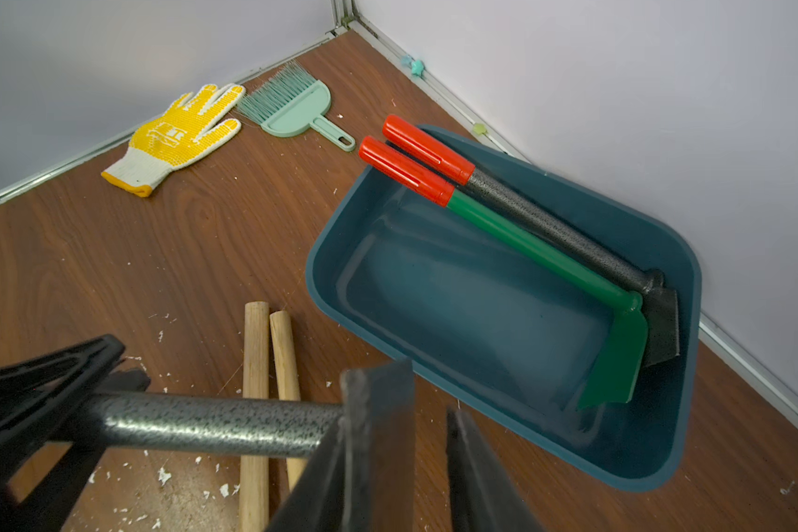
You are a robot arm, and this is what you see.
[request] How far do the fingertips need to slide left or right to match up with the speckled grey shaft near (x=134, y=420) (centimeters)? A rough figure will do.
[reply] My estimate is 11 centimeters to the left.
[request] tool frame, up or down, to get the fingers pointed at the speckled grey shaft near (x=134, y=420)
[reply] Go down.
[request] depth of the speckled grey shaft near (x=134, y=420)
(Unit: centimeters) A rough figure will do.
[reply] That's 14 centimeters.
